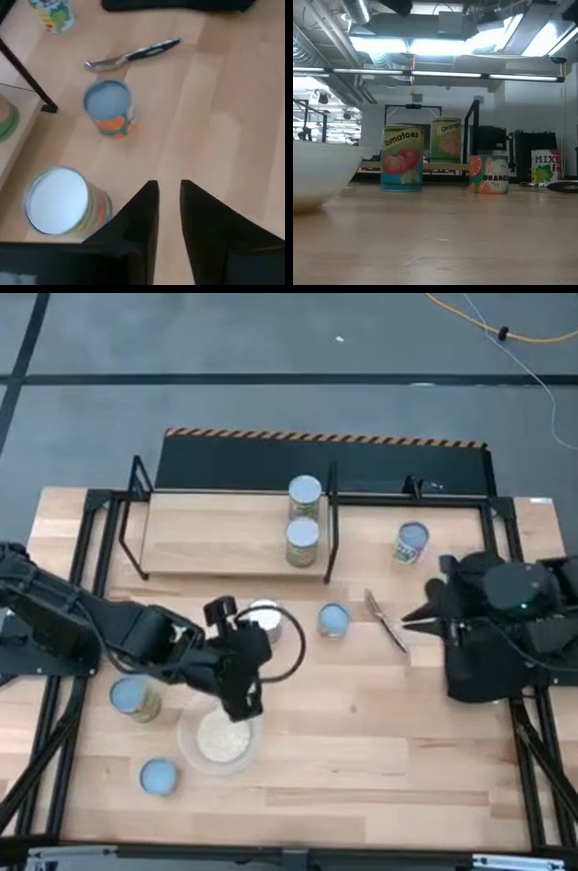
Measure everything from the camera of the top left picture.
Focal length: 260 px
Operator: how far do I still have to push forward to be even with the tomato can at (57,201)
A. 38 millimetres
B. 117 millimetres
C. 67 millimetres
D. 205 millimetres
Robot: B
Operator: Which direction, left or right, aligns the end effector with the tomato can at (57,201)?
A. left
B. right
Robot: A
